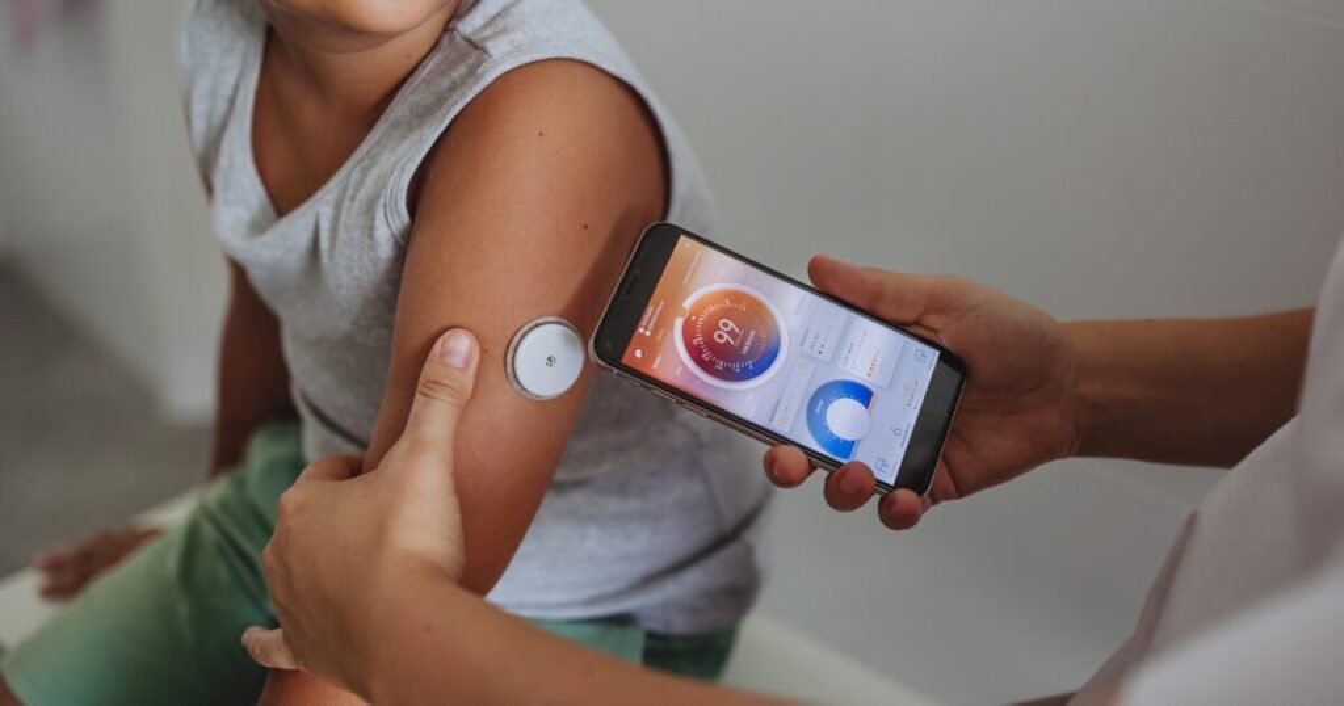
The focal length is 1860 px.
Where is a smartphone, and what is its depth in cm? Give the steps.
Pixel: (778, 358)
Opposite edges: (617, 288), (945, 433)
Apparent size = √((945 - 617)² + (433 - 288)²) = 359 px
True size ≈ 14.0 cm
Depth = focal length · true size / apparent size = 1860 · 14.0 / 359 = 72.5 cm
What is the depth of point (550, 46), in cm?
71.4
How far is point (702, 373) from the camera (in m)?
0.71
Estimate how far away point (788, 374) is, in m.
0.72
